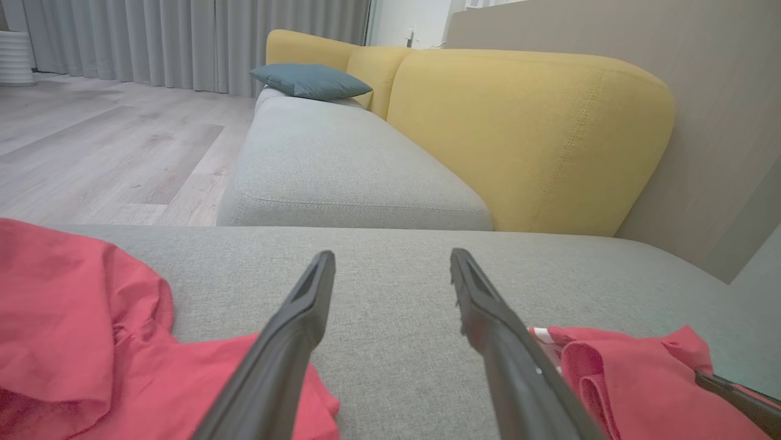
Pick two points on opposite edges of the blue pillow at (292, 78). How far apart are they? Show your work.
Real size ≈ 65.8 cm
Edges: (249, 72), (371, 89)
Size in pixels = sqrt((371 - 249)^2 + (89 - 72)^2) = 123 px
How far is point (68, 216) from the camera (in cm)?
86.2
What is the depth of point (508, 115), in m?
0.70
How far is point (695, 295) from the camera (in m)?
0.40
